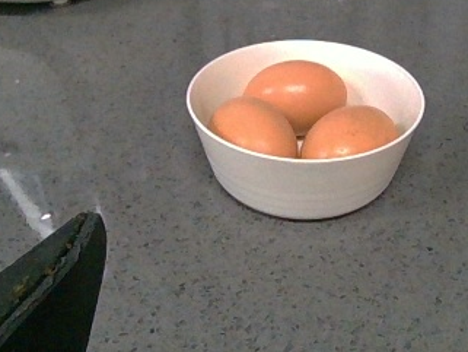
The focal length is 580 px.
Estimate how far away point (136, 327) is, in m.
0.23
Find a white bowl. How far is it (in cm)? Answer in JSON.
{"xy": [290, 189], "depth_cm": 25.5}
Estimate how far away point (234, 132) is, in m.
0.27
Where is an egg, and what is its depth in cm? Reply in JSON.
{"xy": [352, 130], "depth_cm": 26.5}
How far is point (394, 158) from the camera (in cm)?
26.5
